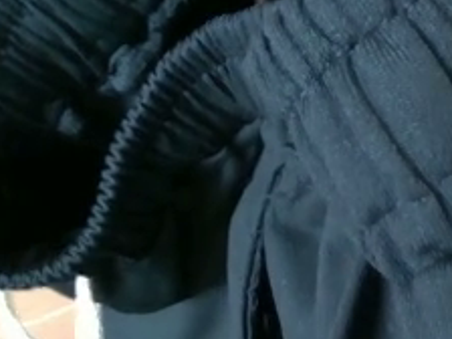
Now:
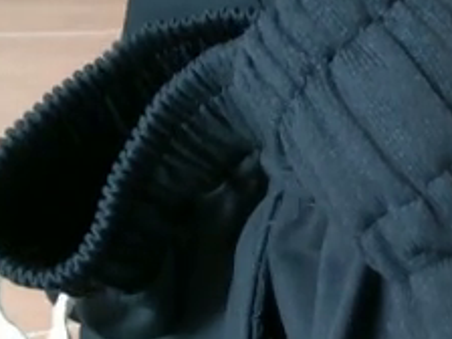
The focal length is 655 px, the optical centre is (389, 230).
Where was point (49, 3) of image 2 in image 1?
out of view
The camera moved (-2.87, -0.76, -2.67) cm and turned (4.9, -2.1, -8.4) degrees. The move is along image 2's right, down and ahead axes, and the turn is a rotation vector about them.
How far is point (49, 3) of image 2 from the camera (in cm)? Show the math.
Same point in image 1: out of view, so can't triangulate
Estimated depth ≈ 168.0 cm
